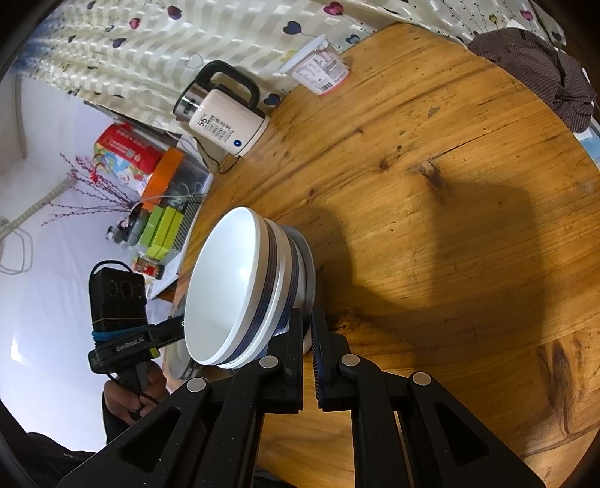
1. Quick one: depth of the surface at column 484, row 189?
4.2 in.
2. Which has more distance from the camera: the surface at column 232, row 84 or the surface at column 176, row 226?
The surface at column 176, row 226.
3. What's the camera's distance to the surface at column 303, row 164?
11.4 in.
4. What's the range from the camera to the surface at column 272, row 94?
21.4 in.
5. the surface at column 402, row 116 vs the surface at column 266, row 142, which is further away
The surface at column 266, row 142.
